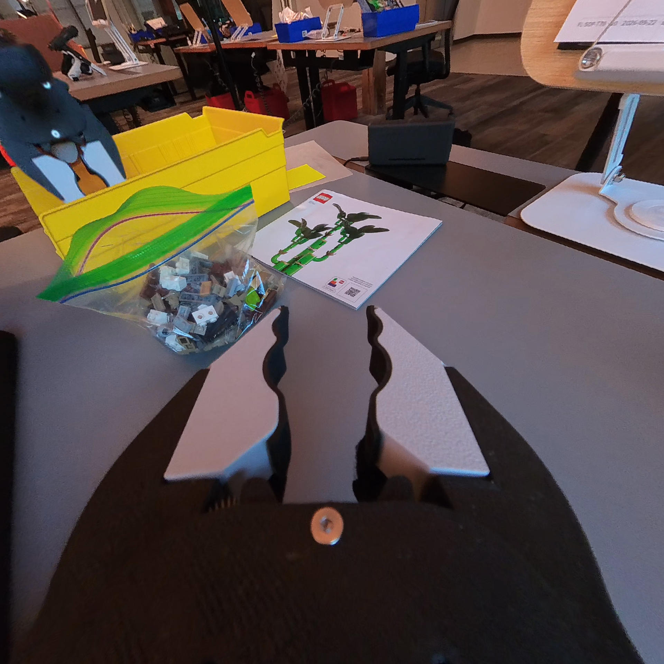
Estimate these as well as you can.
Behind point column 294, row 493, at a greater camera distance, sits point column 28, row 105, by 101 mm.
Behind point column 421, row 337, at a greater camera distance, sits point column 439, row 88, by 3271 mm.
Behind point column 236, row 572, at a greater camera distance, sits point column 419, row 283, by 233 mm.
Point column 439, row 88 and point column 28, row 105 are 4610 mm apart.
